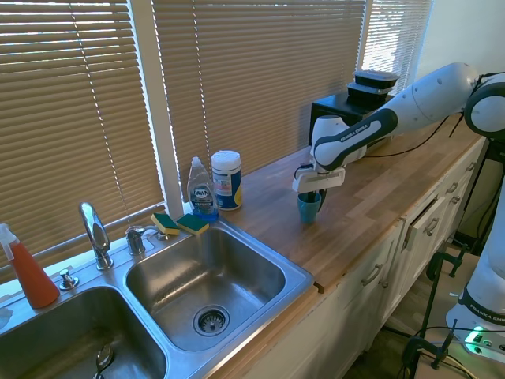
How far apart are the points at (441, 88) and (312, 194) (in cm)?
51.7
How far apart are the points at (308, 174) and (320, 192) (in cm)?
11.7
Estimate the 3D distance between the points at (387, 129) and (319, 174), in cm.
31.6
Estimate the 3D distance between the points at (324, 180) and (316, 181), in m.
0.032
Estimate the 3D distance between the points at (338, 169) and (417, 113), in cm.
36.5
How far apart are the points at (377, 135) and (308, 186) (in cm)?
32.9
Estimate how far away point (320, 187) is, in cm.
109.3
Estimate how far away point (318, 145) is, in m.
0.904
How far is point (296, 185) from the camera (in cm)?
105.3
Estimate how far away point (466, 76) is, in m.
0.662
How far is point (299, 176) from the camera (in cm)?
103.7
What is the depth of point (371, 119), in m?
0.789
